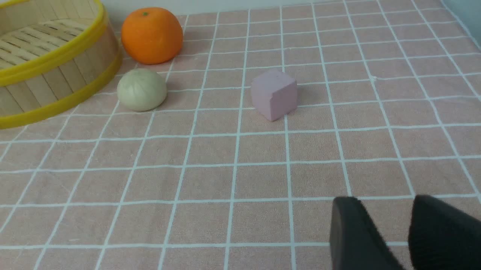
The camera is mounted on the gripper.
**Question:** Would you mind estimating how wide the off-white bun is? Report lengths in cm. Digits only.
**Answer:** 5.3

**Question:** What's the z-distance of the off-white bun from the camera? Report lengths in cm. Digits only.
**Answer:** 36.9

